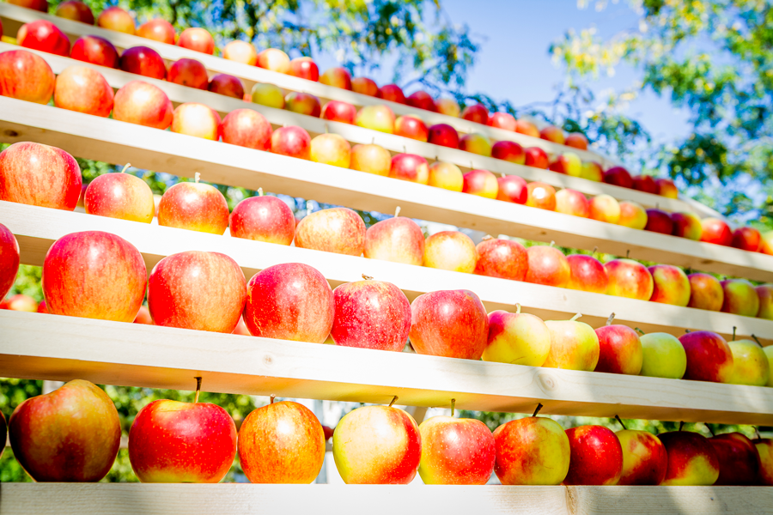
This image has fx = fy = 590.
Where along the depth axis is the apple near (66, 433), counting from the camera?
16.6 inches
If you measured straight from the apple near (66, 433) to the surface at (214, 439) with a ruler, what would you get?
4.1 inches
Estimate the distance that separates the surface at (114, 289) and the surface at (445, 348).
12.0 inches
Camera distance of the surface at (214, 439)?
18.6 inches
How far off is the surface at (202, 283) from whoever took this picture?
19.8 inches
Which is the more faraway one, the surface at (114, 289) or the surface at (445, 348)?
the surface at (445, 348)
